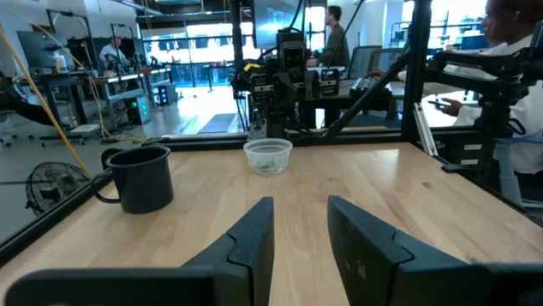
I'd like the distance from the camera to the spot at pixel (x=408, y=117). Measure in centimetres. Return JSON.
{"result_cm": 71.7}
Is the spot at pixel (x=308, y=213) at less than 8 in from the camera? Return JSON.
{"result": false}
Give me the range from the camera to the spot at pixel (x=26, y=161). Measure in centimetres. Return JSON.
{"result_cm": 333.7}
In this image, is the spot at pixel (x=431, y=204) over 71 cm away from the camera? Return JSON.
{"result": false}
